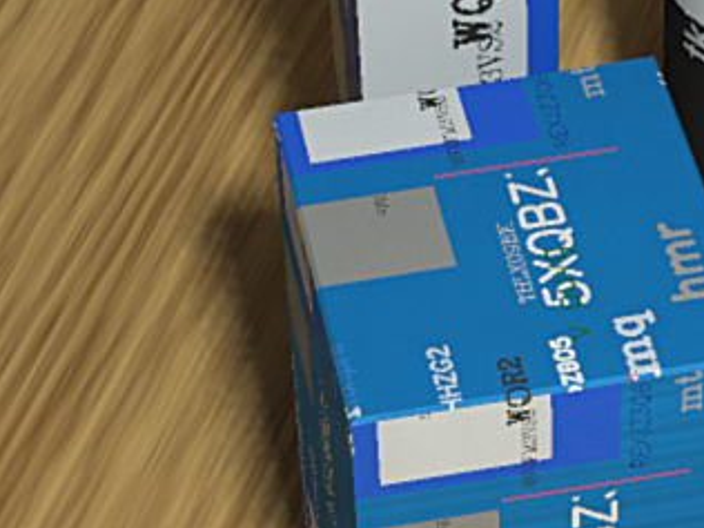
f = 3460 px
**Depth comparison between the surface at (284, 355) and the box at (524, 448): which is farther?**
the surface at (284, 355)

**Check if the surface at (540, 379) is closer to camera than the surface at (308, 50). (Y/N)**
Y

**Camera-to-surface at (143, 426) range (m)?**
approximately 0.718 meters

**How far into the scene is the surface at (609, 337), counting from the camera (m)?**
approximately 0.539 meters

**Please report the distance between the lens and the surface at (457, 150). Use m.**
approximately 0.572 meters

